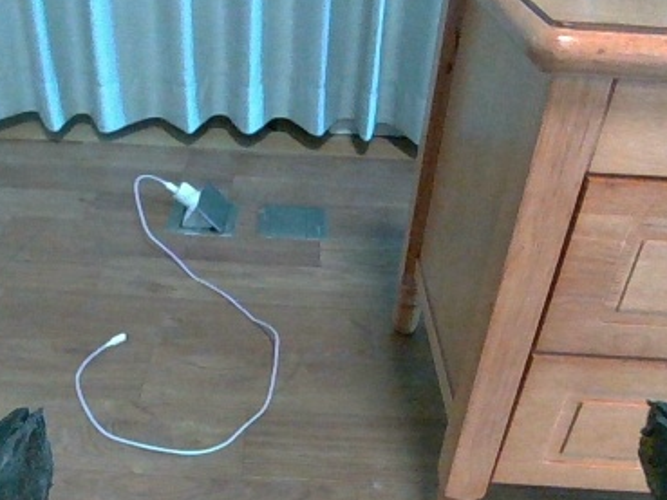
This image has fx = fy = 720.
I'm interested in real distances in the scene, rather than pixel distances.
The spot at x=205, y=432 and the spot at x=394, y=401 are 0.242 m apart.
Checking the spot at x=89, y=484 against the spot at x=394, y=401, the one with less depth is the spot at x=89, y=484.
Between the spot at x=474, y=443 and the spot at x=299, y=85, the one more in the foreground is the spot at x=474, y=443.
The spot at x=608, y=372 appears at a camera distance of 0.584 m.
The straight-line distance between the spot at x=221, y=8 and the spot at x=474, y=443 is 1.121 m.
